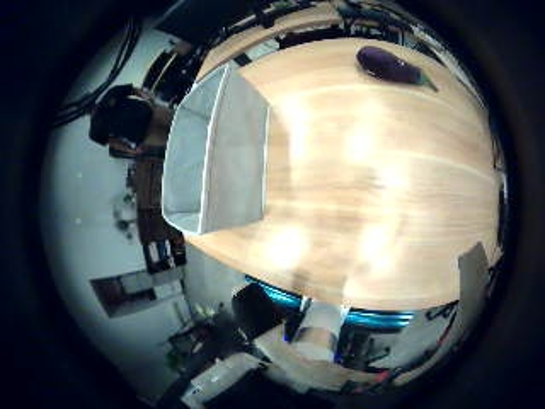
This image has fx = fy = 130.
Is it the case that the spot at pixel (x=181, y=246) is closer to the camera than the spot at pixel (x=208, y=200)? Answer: No.
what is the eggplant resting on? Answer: a light wooden table
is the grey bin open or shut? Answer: open
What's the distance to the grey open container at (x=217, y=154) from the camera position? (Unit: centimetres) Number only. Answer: 18.2
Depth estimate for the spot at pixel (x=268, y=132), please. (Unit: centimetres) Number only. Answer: 30.2
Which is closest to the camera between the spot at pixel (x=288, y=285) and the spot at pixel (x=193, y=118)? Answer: spot at pixel (x=288, y=285)
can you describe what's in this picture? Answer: a fisheye view of a light wooden table with a grey bin and a purple eggplant on it, with a cluttered room around it.
